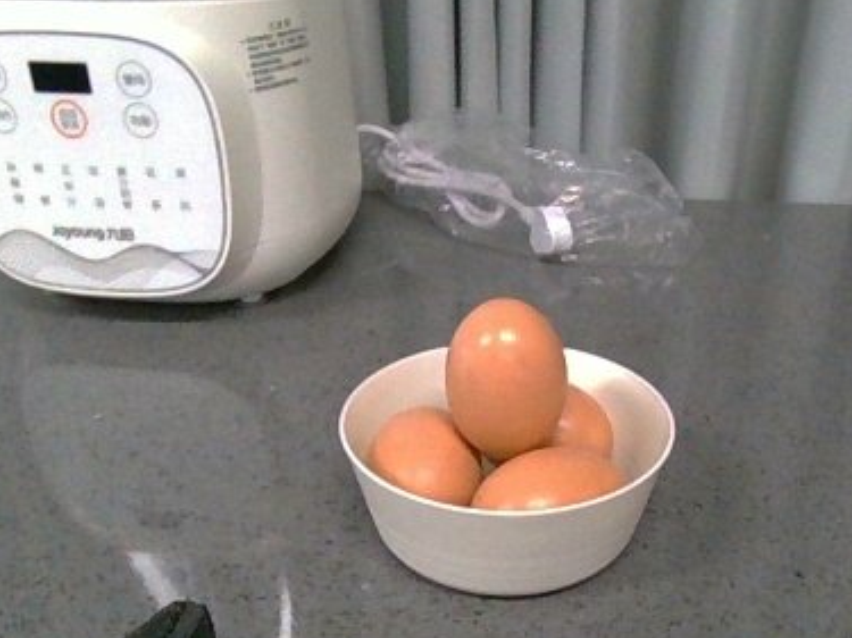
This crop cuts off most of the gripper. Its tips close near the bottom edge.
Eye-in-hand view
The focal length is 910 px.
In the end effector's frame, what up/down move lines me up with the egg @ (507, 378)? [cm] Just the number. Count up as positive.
-6.9
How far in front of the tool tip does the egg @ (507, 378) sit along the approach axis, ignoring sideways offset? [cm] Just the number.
19.6
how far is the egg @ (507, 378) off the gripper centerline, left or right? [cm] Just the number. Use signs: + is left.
0.3
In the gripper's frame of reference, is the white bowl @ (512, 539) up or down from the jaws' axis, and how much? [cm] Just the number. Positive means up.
-10.3
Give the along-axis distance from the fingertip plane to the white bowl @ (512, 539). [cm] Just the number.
15.1
